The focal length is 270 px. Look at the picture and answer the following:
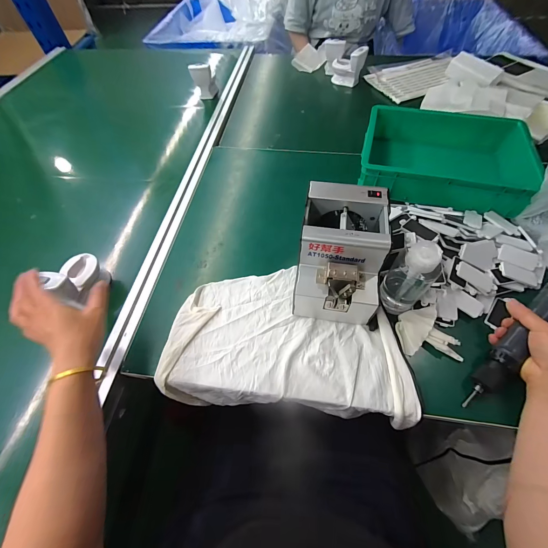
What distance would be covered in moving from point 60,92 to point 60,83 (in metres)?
0.04

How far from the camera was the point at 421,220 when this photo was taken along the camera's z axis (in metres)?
0.51

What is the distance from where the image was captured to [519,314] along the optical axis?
39.5 cm

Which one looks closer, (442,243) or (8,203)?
(442,243)

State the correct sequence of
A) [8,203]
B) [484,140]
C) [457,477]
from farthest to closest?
1. [8,203]
2. [457,477]
3. [484,140]

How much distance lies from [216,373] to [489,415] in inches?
15.46

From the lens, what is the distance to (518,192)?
1.648 ft

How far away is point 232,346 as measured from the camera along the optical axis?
17.59 inches

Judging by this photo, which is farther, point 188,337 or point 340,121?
point 340,121

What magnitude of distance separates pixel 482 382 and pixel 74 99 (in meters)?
1.82

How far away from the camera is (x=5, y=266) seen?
3.643 feet

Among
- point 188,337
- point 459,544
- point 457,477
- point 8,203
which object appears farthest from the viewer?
point 8,203

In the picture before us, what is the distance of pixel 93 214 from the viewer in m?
1.63

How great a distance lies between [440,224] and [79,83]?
1.66 metres

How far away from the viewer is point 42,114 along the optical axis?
1.11 m

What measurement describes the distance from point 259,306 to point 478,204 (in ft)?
1.59

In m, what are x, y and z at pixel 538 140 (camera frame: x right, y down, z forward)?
(0.654, -0.331, 0.672)

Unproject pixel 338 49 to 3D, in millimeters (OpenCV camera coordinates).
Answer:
(203, -710, 861)

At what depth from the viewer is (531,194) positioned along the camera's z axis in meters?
0.50

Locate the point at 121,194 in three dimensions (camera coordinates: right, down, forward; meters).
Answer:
(-1.004, -0.523, 1.791)

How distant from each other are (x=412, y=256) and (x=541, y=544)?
332 mm

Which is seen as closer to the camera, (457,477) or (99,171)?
(457,477)

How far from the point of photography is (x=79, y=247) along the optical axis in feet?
5.02
